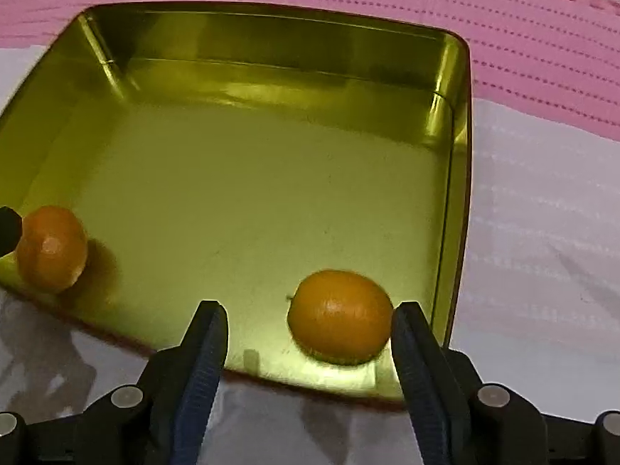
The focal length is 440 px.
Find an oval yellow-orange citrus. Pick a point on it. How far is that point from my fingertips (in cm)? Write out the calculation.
Where the fingertips would meet: at (312, 321), depth: about 12.9 cm
Oval yellow-orange citrus: at (340, 313), depth: about 15.6 cm
Ahead = object depth - fingertip depth = 15.6 - 12.9 = 2.7 cm
Right of the fingertips: about 1.0 cm
Down from the fingertips: about 0.4 cm
Straight-line distance = sqrt(ahead^2 + right^2 + down^2) = sqrt(2.7^2 + 1.0^2 + 0.4^2) = 2.9 cm
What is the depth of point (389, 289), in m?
0.192
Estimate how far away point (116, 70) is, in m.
0.274
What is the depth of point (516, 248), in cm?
19.8
